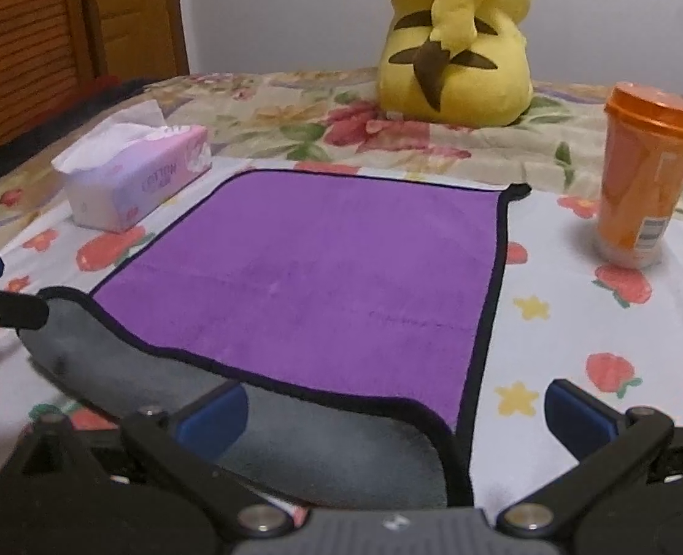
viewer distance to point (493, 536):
0.050 metres.
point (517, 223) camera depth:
0.378 metres.
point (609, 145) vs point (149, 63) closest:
Point (609, 145).
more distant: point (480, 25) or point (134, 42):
Point (134, 42).
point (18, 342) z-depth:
0.299 metres.
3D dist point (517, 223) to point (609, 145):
0.113 metres.
